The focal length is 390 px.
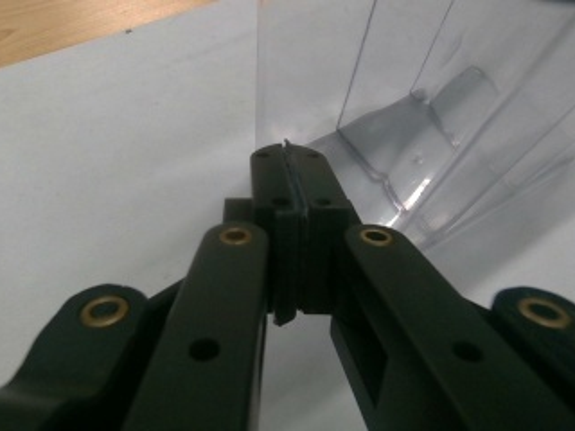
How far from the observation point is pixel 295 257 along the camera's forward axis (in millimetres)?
90

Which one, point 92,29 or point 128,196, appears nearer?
point 128,196

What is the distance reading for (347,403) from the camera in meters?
0.115

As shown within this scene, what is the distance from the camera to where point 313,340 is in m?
0.123

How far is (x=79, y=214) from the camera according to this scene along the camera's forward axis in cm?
13.7

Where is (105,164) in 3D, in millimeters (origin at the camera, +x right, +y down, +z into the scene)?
(-72, -20, 149)

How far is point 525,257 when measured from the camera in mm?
145

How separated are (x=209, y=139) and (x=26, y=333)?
0.096 meters

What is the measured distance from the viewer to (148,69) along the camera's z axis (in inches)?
7.01

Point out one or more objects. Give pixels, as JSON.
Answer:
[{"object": "clear box", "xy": [432, 108]}]

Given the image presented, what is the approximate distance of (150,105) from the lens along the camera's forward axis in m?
0.167

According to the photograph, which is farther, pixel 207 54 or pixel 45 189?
pixel 207 54

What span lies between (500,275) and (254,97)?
120mm

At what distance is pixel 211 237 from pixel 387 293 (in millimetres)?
36

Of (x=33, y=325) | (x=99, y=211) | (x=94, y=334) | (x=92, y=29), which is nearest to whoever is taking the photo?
(x=94, y=334)

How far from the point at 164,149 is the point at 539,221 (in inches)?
5.82

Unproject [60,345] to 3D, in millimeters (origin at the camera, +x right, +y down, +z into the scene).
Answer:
(-33, 19, 55)

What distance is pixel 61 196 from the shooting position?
14.0 centimetres
